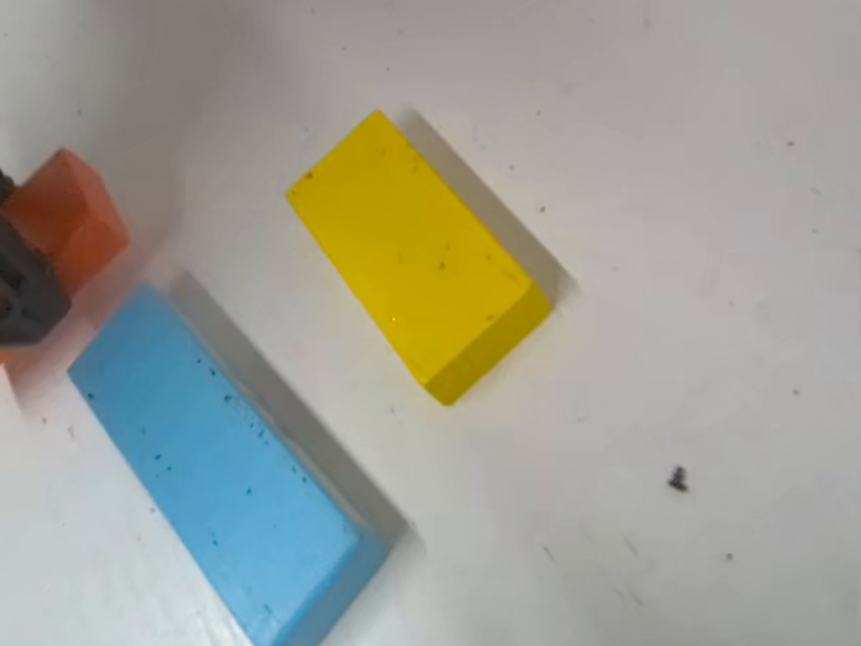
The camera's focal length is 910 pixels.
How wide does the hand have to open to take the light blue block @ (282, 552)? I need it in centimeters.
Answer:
2.8
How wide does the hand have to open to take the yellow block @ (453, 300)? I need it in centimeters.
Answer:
2.9
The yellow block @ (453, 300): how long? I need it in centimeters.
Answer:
5.9
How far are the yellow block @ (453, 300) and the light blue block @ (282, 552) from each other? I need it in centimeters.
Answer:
5.7
